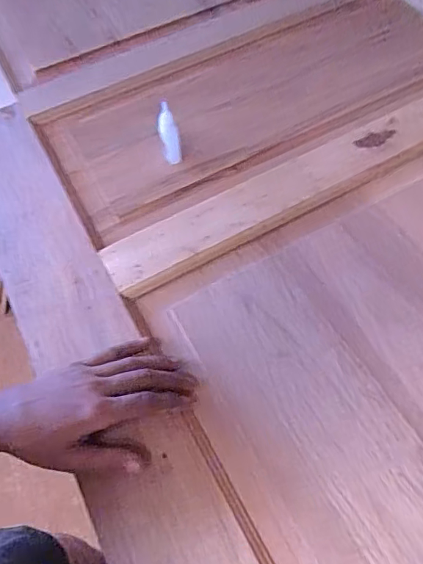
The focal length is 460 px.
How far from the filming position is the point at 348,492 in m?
0.387

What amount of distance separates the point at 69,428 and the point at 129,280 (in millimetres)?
168

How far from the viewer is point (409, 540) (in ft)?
1.203

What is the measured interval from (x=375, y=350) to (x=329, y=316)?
5.2 cm

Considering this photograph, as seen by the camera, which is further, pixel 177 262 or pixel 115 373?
pixel 177 262

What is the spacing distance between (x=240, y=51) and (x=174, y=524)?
2.007 feet

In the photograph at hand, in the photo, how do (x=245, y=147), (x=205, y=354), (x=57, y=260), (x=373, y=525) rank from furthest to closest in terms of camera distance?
(x=245, y=147) → (x=57, y=260) → (x=205, y=354) → (x=373, y=525)

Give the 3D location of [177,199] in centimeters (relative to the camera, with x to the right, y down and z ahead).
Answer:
(-3.9, -9.7, 54.0)

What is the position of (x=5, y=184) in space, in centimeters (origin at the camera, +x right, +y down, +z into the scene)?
(-25.5, -12.1, 56.3)

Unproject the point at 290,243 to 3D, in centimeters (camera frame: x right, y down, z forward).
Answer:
(8.7, -4.3, 50.8)

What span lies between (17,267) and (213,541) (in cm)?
32.8

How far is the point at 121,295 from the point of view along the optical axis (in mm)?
477

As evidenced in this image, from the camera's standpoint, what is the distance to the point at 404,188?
0.539 metres

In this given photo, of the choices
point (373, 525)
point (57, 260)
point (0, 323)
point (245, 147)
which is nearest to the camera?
point (373, 525)

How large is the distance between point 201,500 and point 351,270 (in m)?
0.269

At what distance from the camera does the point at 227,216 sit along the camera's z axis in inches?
20.30

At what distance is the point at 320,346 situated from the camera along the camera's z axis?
44.9 cm

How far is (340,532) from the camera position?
376mm

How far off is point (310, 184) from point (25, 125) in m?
0.377

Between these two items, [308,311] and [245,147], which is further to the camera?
[245,147]

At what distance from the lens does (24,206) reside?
1.780 ft

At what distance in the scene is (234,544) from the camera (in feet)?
1.192
